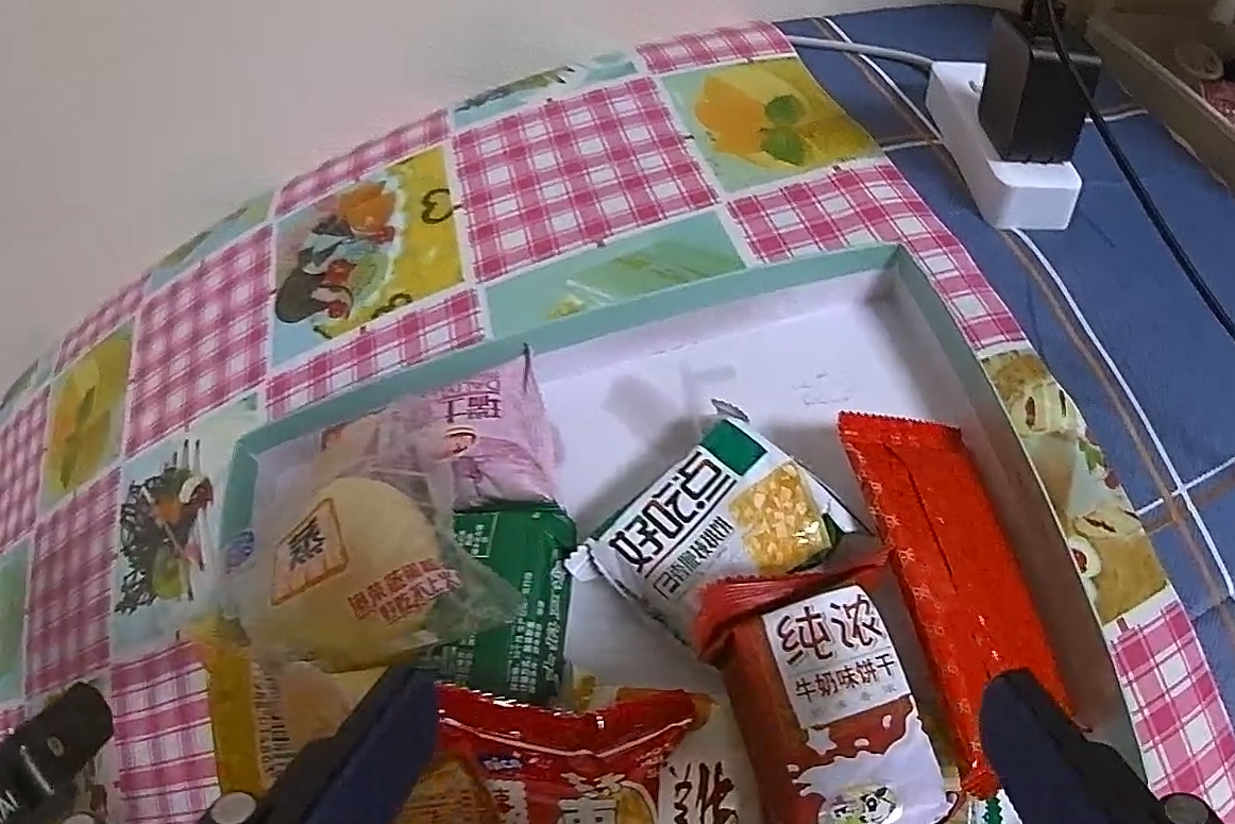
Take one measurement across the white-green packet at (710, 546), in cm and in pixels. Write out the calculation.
Physical span ≈ 6.3 cm
Opposite edges: (646, 608), (800, 463)
Span in the image = √((800 - 646)² + (608 - 463)²) = 212 px
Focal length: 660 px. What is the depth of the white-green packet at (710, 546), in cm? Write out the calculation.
Distance = focal length · physical span / span in the image = 660 · 6.3 / 212 = 19.6 cm
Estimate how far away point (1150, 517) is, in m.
0.21
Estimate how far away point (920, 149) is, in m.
0.30
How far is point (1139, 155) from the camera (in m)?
0.30
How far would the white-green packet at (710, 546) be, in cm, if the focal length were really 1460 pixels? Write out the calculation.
Distance = focal length · physical span / span in the image = 1460 · 6.3 / 212 = 43.4 cm
